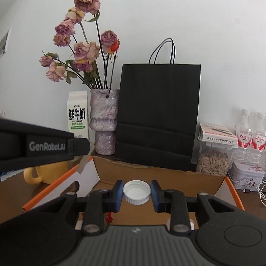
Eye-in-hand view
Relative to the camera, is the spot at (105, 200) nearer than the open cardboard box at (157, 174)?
yes
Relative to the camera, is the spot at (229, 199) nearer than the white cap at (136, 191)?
no
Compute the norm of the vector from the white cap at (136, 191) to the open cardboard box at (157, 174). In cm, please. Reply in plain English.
The white cap at (136, 191) and the open cardboard box at (157, 174) are 21.7 cm apart.
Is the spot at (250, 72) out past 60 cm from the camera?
no
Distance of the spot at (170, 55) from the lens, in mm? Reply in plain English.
In this image, the depth of the spot at (170, 55) is roughly 487 mm.
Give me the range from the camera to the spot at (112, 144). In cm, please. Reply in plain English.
The spot at (112, 144) has a depth from the camera of 56.2 cm.
